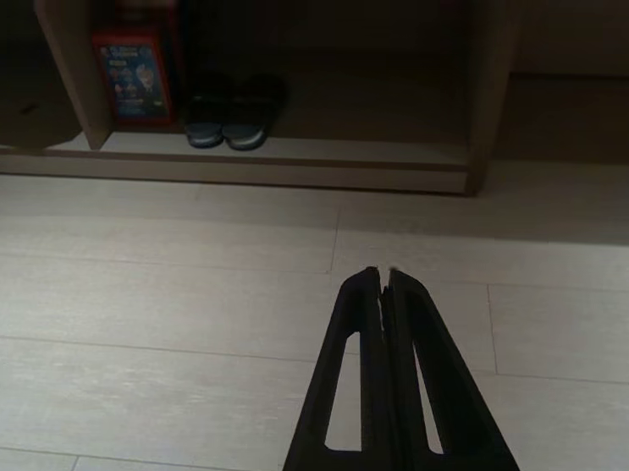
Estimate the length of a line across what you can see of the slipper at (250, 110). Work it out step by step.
Real size ≈ 10.2 cm
Edge pixels: (233, 101), (273, 122)
Size in the image = √((273 - 233)² + (122 - 101)²) = 45 px
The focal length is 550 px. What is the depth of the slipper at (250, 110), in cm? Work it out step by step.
Depth = focal length × real size / size in the image = 550 × 10.2 / 45 = 124.7 cm
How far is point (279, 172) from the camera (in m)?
1.16
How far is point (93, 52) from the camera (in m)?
1.11
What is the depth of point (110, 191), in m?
1.19
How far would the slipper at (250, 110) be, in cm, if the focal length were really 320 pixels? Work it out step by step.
Depth = focal length × real size / size in the image = 320 × 10.2 / 45 = 72.5 cm
